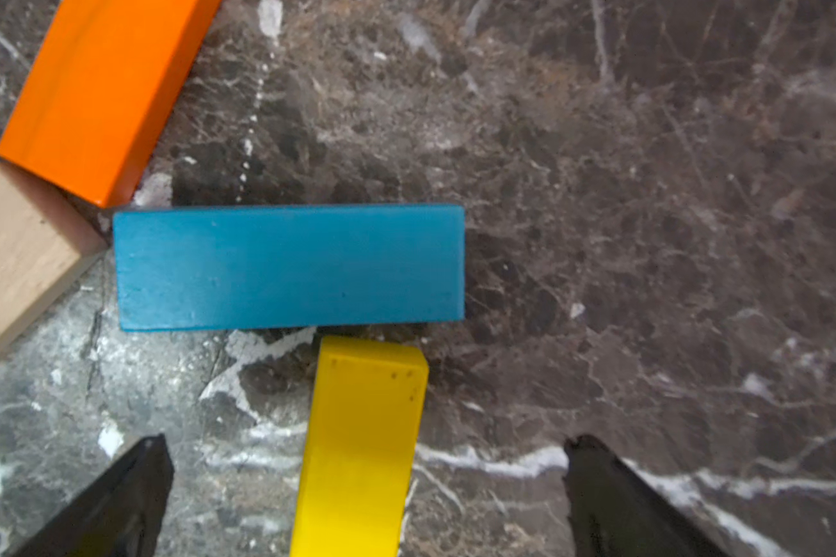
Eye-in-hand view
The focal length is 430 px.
In the wrist view, the vertical jog that puts the tool tip in line with the yellow bar located at (356, 464) is 2.0 centimeters down.
The approach depth from the fingertips to the yellow bar located at (356, 464) is about 1.4 centimeters.
The lateral move that lines the hand up with the yellow bar located at (356, 464) is 0.3 centimeters left.
